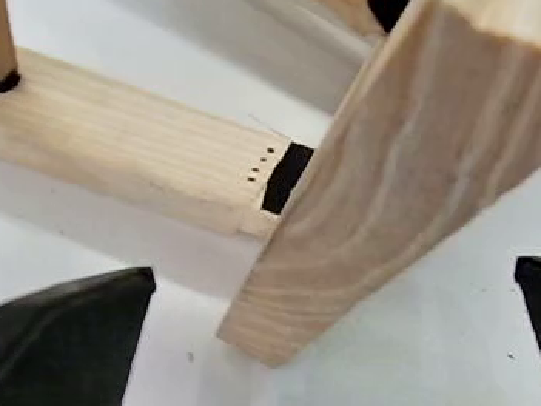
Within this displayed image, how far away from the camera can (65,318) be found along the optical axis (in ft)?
0.23

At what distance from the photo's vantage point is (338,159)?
8.2 cm

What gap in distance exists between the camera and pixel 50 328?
0.215 ft

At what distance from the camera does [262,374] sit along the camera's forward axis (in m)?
0.15

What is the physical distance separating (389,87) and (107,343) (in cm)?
6.3

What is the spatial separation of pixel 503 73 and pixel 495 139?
11 millimetres

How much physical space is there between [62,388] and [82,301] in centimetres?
1.3

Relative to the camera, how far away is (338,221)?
0.09 metres

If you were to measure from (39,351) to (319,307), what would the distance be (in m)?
0.07

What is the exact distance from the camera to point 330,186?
0.09m

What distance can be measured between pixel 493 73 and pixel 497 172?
1.7 centimetres

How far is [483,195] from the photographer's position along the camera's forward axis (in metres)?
0.08

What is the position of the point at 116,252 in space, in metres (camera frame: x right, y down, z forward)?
(-0.055, 0.018, 0.170)

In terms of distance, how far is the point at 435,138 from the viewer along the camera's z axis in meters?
0.07

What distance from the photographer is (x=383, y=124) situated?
7.3 cm

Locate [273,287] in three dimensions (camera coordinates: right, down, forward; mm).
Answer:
(1, 23, 123)

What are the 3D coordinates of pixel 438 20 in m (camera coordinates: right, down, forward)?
(0.021, -0.023, 0.060)

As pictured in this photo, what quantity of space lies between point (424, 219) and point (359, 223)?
13 millimetres
